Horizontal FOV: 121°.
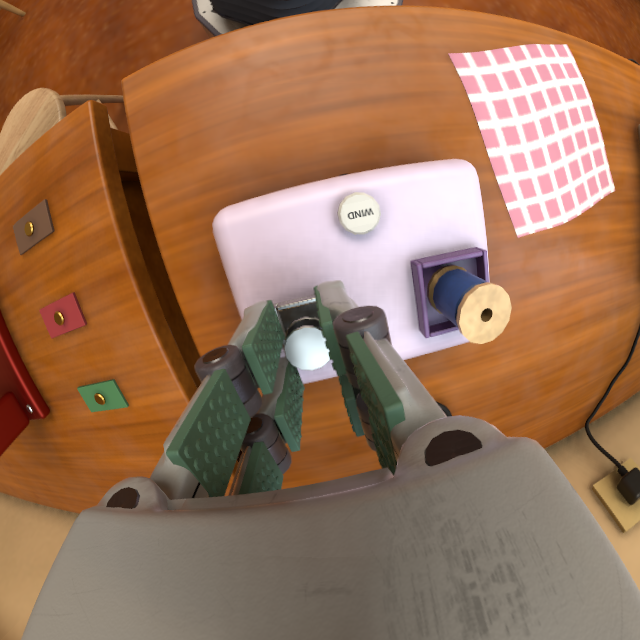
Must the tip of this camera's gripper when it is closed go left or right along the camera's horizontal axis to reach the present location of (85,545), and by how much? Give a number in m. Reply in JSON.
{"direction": "left", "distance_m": 0.033}

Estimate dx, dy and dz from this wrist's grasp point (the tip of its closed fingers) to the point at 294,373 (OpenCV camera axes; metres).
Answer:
(-0.007, 0.009, 0.014)

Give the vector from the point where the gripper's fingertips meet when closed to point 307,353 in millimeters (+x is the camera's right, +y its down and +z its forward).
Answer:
(-1, -1, 10)

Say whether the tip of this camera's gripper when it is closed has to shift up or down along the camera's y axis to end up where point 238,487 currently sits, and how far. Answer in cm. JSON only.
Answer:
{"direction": "down", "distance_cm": 3.3}

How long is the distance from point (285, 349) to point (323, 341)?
1.8cm

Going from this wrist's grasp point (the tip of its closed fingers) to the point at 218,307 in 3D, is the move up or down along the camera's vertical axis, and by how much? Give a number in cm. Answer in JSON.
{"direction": "up", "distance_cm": 2.6}

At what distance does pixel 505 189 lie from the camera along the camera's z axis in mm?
190

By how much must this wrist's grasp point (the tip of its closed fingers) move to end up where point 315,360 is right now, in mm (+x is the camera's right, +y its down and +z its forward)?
(3, 2, 11)

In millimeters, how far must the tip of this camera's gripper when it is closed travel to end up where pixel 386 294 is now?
65

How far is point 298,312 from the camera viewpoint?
165 mm

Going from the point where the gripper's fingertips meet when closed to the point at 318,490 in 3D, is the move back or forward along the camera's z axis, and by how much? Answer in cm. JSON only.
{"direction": "back", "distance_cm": 8.8}

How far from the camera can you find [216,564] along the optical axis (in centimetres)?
2.6

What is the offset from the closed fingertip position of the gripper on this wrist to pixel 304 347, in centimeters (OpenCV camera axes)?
(-0.2, -0.4, 0.8)

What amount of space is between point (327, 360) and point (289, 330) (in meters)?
0.02

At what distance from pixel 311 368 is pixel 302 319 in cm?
2.3

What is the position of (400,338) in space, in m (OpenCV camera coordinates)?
(0.048, 0.011, 0.178)

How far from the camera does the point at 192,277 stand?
8.21 inches

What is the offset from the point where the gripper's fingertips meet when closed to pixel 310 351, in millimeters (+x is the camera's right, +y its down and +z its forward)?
(0, -2, 9)

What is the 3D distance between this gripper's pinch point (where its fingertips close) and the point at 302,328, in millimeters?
14

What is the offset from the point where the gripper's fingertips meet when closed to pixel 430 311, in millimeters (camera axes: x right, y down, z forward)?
(70, -21, 42)
